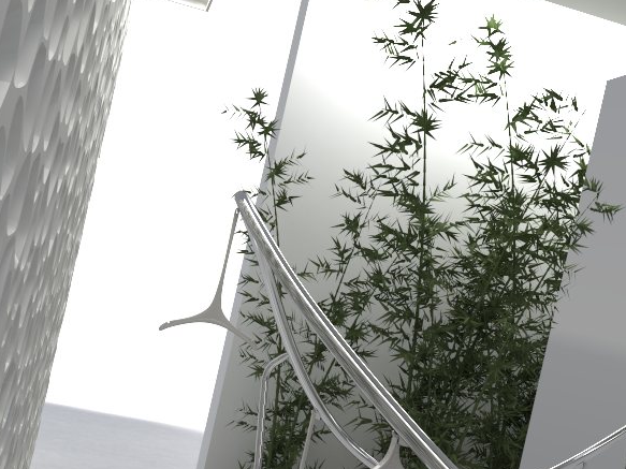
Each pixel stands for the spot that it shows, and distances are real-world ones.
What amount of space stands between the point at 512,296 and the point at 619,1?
7.01ft

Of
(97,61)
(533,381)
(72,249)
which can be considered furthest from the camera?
(533,381)

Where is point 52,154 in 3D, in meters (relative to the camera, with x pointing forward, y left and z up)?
(2.18, 0.59, 0.18)

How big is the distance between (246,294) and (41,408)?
7.15ft

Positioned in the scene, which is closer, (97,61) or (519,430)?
(97,61)

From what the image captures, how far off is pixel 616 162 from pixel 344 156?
329 cm

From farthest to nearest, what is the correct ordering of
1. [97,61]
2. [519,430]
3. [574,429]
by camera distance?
[519,430], [574,429], [97,61]

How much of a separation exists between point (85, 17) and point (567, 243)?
506 cm

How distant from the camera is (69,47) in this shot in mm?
2048

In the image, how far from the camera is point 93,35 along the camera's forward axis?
2.65 meters

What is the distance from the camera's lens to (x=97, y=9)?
2.71 m

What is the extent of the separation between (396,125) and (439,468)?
5106mm

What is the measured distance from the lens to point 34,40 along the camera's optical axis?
1456mm

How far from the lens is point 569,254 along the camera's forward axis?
4443 mm

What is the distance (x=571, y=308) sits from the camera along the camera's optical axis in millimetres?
4297

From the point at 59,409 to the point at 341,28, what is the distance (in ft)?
15.2

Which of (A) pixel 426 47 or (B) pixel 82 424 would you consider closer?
(A) pixel 426 47

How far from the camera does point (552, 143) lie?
765cm

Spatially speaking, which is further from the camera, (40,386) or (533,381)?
(533,381)

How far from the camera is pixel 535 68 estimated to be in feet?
25.0

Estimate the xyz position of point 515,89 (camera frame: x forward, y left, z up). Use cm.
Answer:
(758, -161, 115)

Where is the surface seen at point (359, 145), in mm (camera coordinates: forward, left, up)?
(7323, -355, 679)

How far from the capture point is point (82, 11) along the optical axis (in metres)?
2.10
